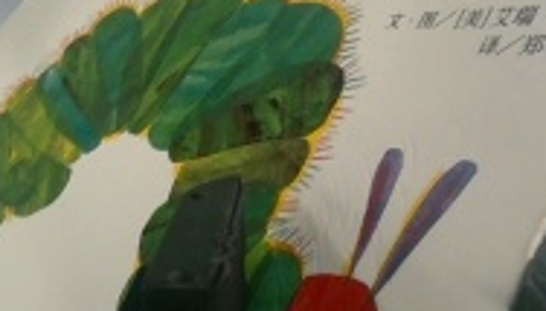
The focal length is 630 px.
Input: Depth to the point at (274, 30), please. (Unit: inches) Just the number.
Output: 6.4
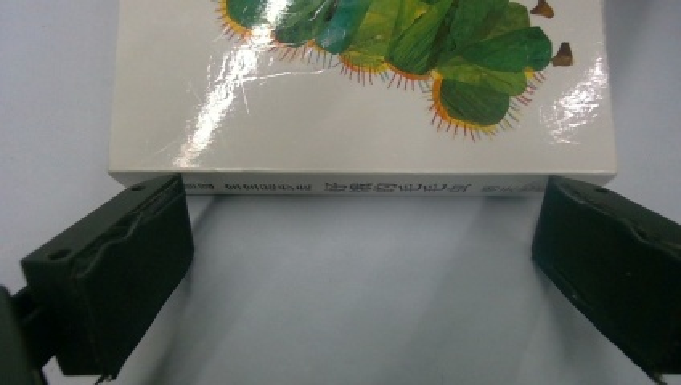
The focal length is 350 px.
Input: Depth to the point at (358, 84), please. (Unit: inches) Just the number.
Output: 3.3
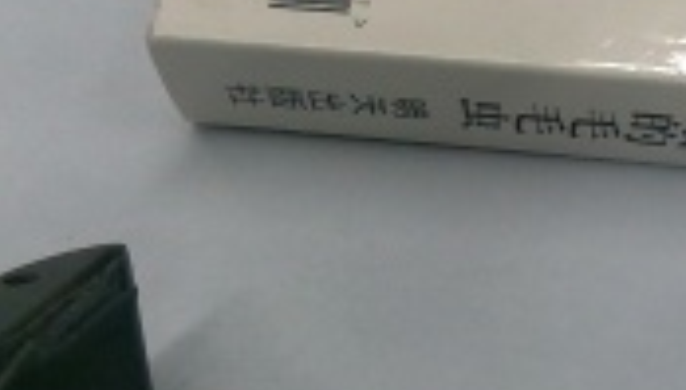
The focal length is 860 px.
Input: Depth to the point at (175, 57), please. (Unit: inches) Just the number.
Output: 4.2
